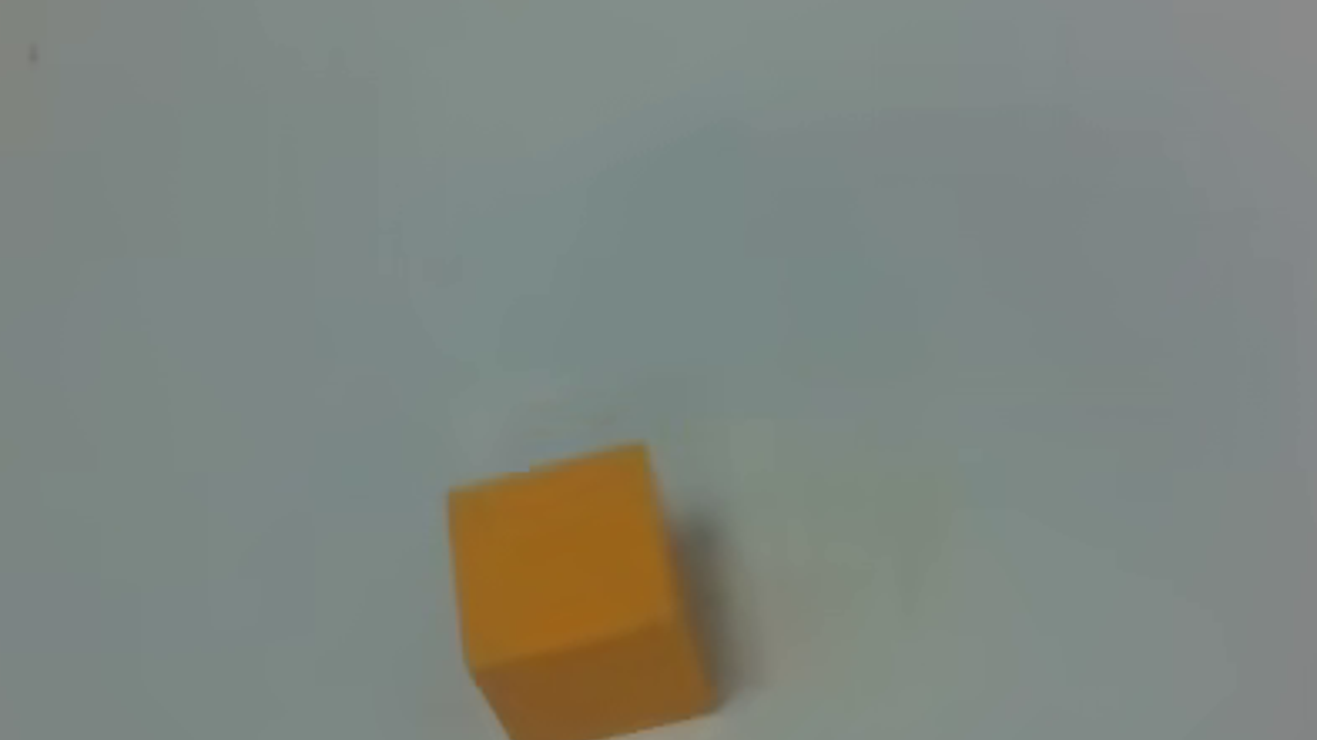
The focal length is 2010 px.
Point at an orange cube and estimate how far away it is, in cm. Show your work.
Position in the image: (581, 594)
Opposite edges: (536, 466), (610, 738)
Span in the image = √((610 − 536)² + (738 − 466)²) = 282 px
Physical span ≈ 4.8 cm
Depth = focal length × physical span / span in the image = 2010 × 4.8 / 282 = 34.2 cm
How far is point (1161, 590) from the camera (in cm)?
34.0
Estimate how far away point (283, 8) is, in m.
0.48
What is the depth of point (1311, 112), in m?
0.40
